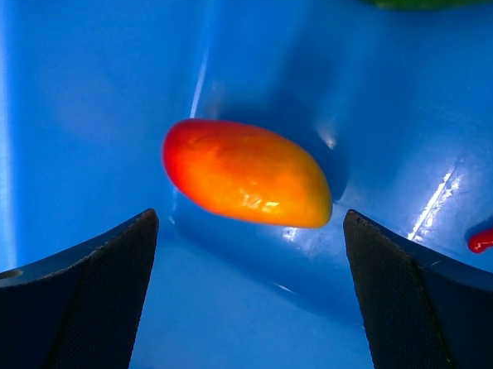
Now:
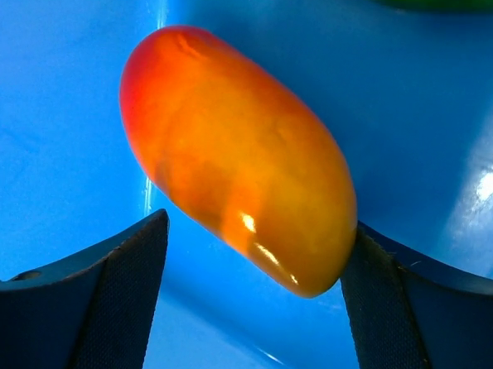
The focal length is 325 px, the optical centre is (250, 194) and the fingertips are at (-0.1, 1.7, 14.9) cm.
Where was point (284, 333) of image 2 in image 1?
[291, 269]
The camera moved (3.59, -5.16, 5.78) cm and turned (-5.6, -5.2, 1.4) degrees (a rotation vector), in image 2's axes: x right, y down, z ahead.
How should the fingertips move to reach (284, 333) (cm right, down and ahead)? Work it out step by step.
Match in image 1: (291, 269)
Lens distortion: small
Corrected for the turn = (291, 269) rotated by (5.6, 5.2, -1.4) degrees = (322, 236)
Shift in y = 236 - 333 = -97 px
Pixels from centre = 236 - 194 = 42 px
Depth = (focal length * move down - pixels from centre * move ahead) / shift = (325 * (-5.16) - 42 * 5.78) / (-97) = (-1677 - 242.76) / (-97) = -1919.76 / (-97) = 19.8 cm
Right of the camera = (x - centre x) * depth / focal length = (284 - 250) * 19.8 / 325 = 2.1 cm
Down from the camera = (y - centre y) * depth / focal length = (333 - 194) * 19.8 / 325 = 8.5 cm
Offset = (right, down, depth) - fingertips = (2.1, 8.5, 19.8) - (-0.1, 1.7, 14.9) = (2.2, 6.8, 4.9) cm
Between the fingers? no
